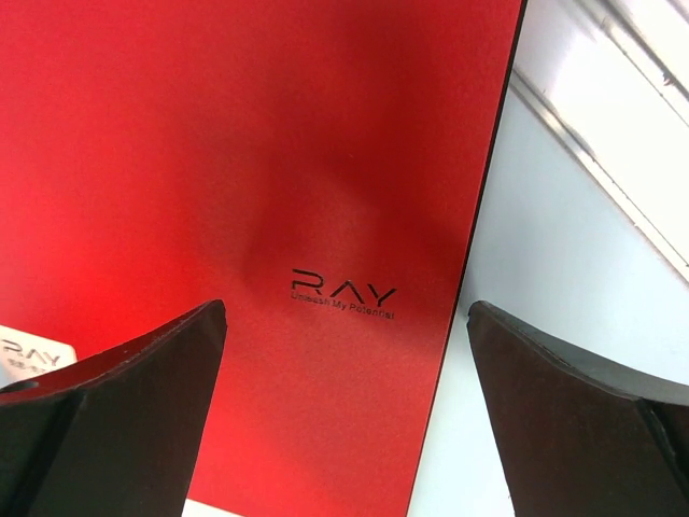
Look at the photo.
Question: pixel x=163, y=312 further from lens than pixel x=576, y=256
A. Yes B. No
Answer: A. Yes

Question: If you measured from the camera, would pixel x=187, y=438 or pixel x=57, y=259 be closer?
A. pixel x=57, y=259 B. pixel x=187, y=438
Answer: B. pixel x=187, y=438

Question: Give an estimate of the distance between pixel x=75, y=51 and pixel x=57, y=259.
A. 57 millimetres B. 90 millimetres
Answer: B. 90 millimetres

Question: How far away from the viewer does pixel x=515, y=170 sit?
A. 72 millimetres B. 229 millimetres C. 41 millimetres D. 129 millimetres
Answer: D. 129 millimetres

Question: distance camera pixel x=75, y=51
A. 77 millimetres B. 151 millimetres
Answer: B. 151 millimetres

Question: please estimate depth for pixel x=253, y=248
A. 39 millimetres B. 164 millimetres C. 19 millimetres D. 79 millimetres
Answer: B. 164 millimetres

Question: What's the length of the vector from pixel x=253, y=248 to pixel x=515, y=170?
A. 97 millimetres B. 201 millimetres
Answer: A. 97 millimetres

